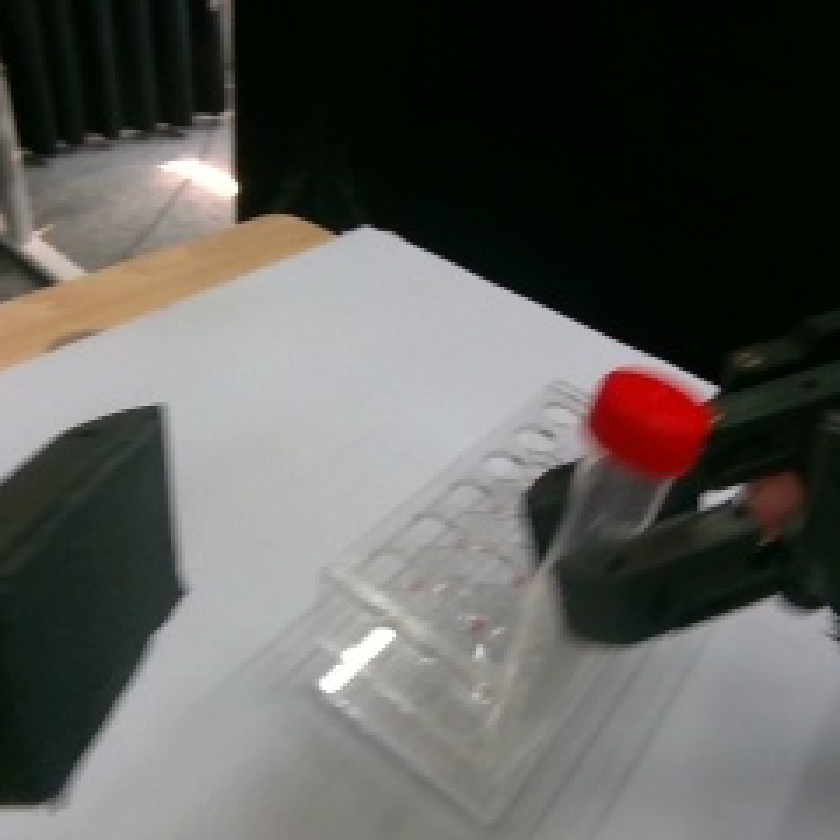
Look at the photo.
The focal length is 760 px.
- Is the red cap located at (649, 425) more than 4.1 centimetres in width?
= no
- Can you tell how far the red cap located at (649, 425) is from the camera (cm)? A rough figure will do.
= 13
